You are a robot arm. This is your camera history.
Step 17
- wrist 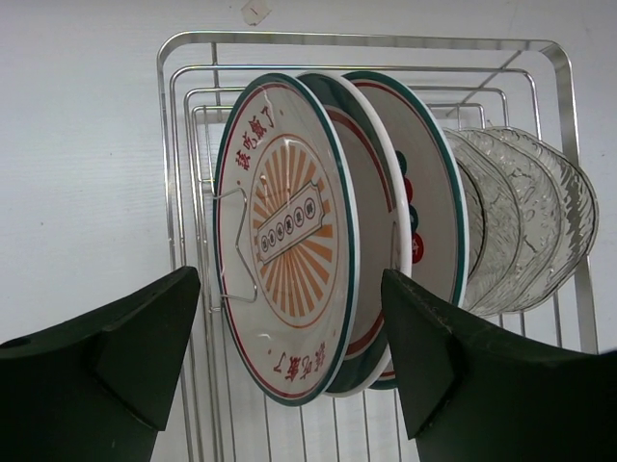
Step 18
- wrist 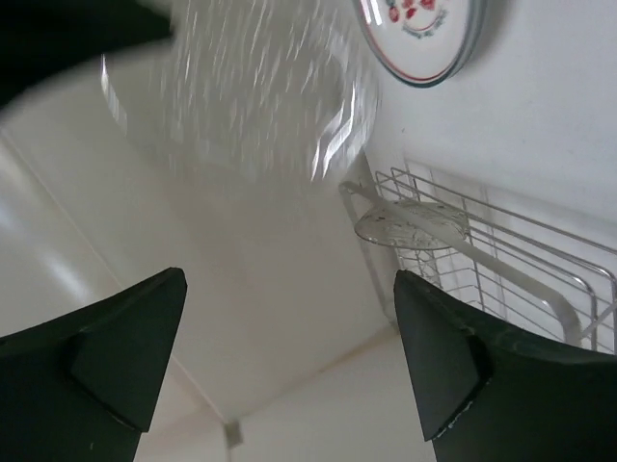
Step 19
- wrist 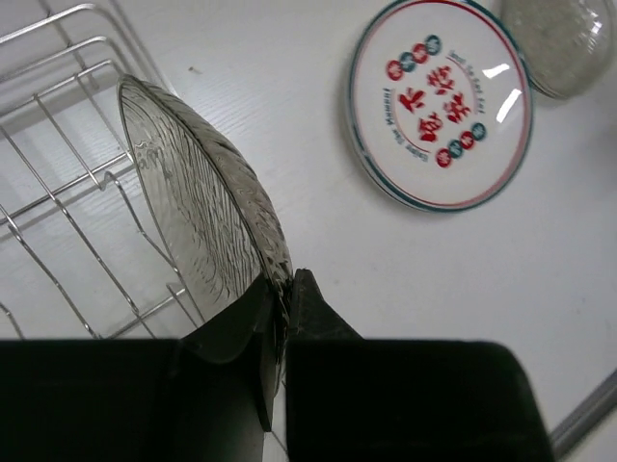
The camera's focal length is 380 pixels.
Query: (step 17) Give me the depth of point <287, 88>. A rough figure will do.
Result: 201 mm
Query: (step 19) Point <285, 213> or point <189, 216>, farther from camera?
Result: point <285, 213>
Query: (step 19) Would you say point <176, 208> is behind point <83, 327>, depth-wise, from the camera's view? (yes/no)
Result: no
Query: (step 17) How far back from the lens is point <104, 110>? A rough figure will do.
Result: 328 mm
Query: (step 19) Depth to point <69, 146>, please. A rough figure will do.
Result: 283 mm
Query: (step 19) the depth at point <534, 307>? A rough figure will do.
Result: 425 mm
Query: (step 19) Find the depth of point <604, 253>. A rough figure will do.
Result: 453 mm
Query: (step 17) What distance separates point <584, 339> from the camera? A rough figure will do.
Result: 295 mm
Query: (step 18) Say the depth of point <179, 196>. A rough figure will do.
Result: 673 mm
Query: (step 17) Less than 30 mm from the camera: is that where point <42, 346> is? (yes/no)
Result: no
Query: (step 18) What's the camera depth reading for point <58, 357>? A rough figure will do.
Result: 73 mm
